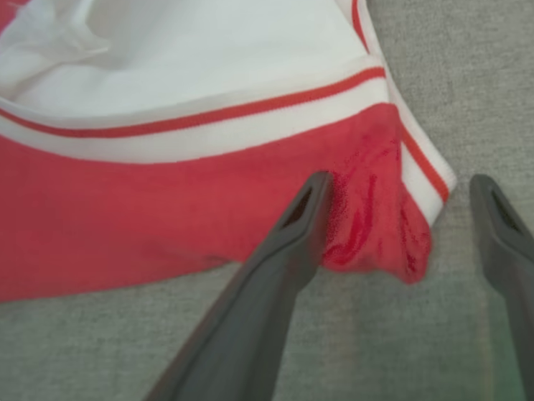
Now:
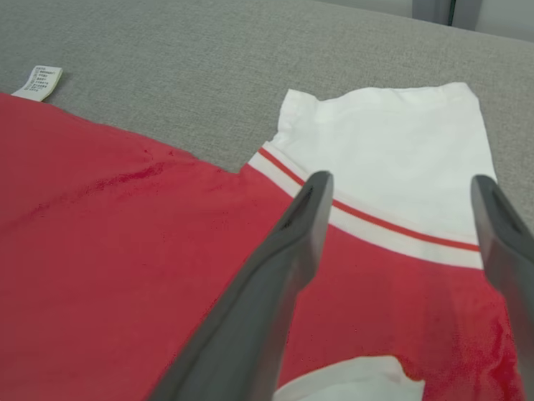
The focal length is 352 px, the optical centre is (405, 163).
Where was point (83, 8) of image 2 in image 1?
out of view
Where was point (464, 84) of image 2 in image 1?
out of view
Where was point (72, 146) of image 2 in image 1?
out of view
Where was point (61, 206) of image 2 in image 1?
out of view
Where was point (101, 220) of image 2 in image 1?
out of view
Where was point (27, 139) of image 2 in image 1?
out of view
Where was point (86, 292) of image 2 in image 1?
out of view
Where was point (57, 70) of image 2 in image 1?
out of view
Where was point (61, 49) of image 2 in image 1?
out of view
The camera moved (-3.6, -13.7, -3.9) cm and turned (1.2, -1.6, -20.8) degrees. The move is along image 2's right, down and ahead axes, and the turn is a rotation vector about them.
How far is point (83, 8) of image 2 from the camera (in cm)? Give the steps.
Match in image 1: out of view, so can't triangulate
Depth ≈ 29.7 cm
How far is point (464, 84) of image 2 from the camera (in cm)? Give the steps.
Match in image 1: out of view, so can't triangulate
Depth ≈ 24.3 cm
